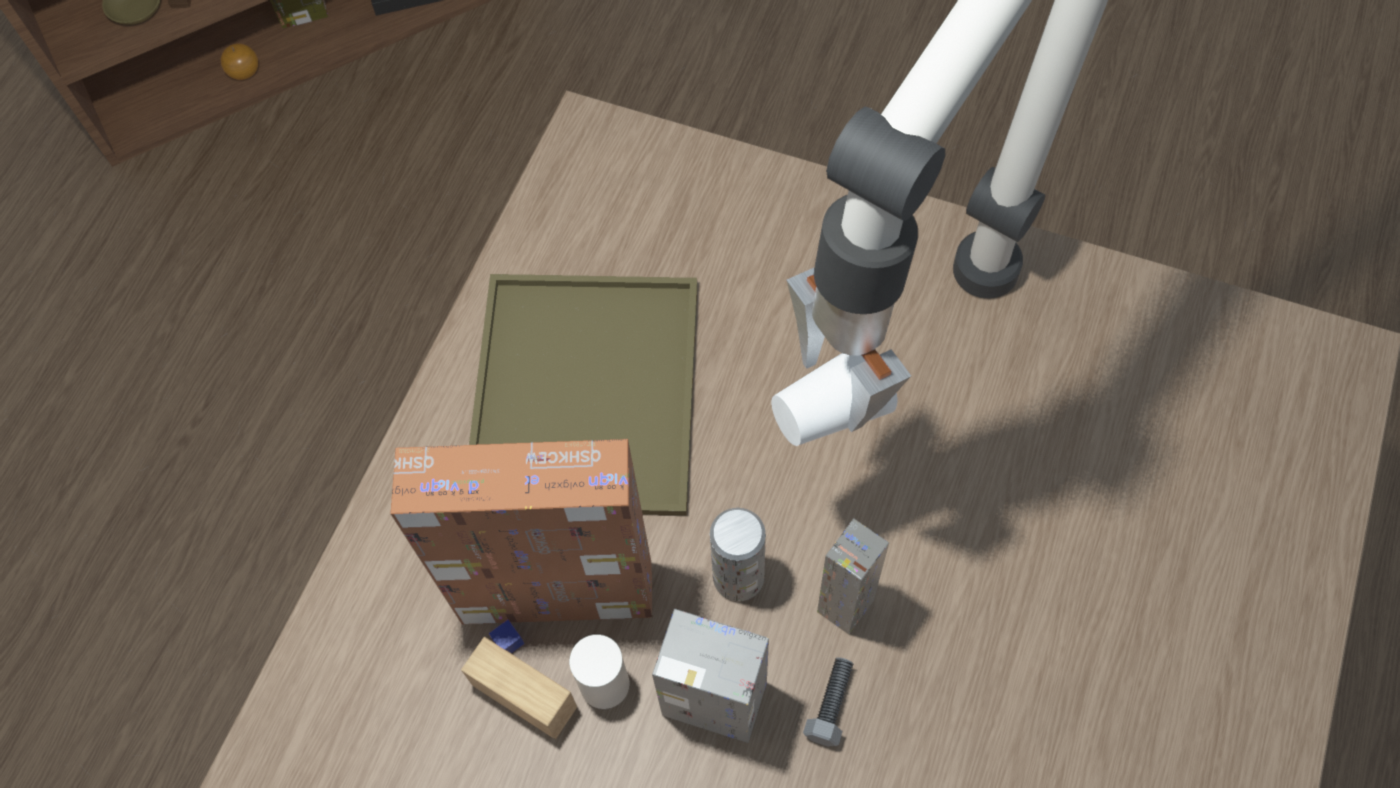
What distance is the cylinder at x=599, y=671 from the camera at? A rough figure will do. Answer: roughly 128 centimetres
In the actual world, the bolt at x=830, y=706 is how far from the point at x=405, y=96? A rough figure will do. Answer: roughly 172 centimetres
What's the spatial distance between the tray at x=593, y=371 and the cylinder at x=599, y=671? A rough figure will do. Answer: roughly 37 centimetres
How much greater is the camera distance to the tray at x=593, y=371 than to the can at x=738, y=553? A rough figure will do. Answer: roughly 24 centimetres
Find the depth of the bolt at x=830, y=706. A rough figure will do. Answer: roughly 133 centimetres
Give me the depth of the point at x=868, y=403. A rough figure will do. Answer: roughly 111 centimetres
